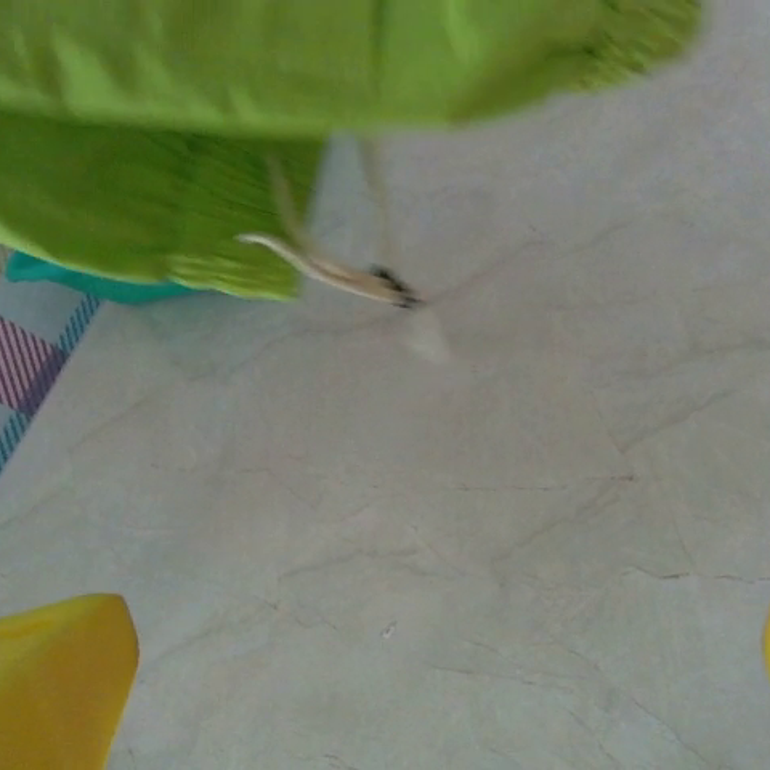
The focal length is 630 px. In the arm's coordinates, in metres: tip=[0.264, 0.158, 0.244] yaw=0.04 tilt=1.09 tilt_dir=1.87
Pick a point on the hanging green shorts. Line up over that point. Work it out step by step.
Hanging green shorts: at (254, 97)
Where the gripper would land: (686, 732)
Gap right in the picture: about -0.044 m
Gap up in the picture: about 0.132 m
Picture right, in the arm's axes = (cos(yaw), sin(yaw)) = (cos(0.04), sin(0.04)) = (0.999, 0.040)
Picture up, in the arm's axes = (-sin(yaw), cos(yaw)) = (-0.040, 0.999)
Move = gap right * picture right + gap up * picture up = -0.044 * (0.999, 0.040) + 0.132 * (-0.040, 0.999) = (-0.049, 0.130) m
New position = tip + move = (0.264, 0.158) + (-0.049, 0.130) = (0.215, 0.288) m
Distance to move = sqrt((-0.049)^2 + 0.130^2) = 0.139 m
Lined up to begin with (within 0.02 m)? 0.139 >= 0.02, so no
